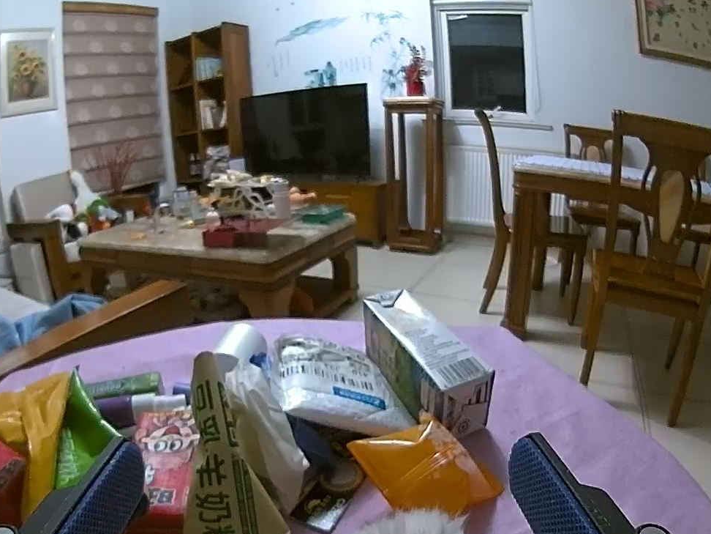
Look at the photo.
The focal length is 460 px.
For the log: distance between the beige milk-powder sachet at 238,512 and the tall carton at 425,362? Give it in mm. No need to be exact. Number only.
141
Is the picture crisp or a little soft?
a little soft
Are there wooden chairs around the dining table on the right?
yes
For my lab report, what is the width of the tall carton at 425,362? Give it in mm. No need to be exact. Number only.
55
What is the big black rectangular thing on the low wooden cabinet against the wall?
a television
